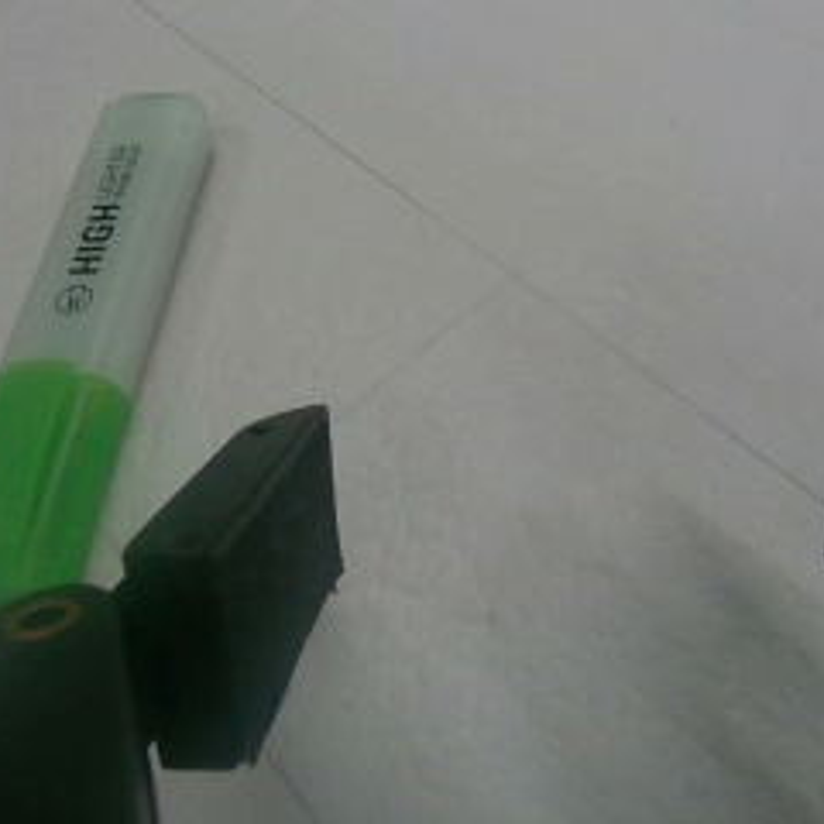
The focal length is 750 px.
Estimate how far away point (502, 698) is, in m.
0.118
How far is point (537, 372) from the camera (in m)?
0.147
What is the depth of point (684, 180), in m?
0.172
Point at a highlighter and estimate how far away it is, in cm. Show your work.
Location: (73, 324)
Opposite edges: (13, 330), (142, 377)
Size in pixels = sqrt((142 - 13)^2 + (377 - 330)^2) = 137 px
Real size ≈ 2.5 cm
Depth = focal length * real size / size in pixels = 750 * 2.5 / 137 = 13.7 cm
